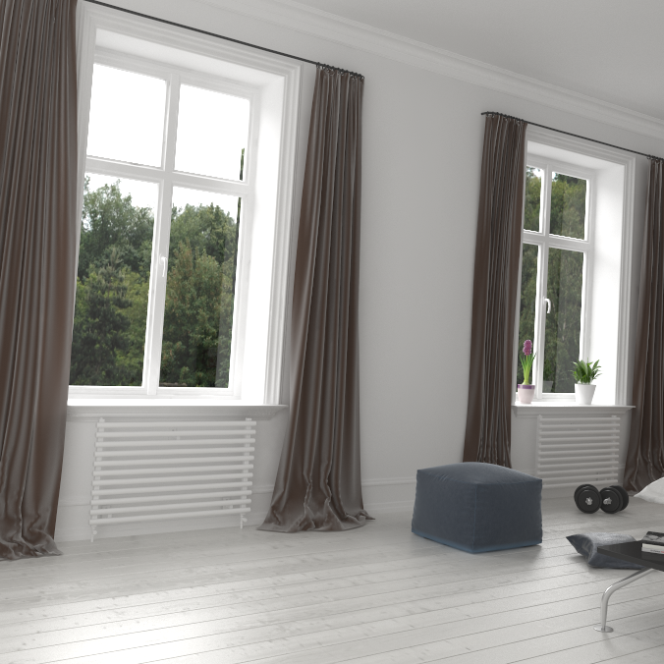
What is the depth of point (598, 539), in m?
4.475
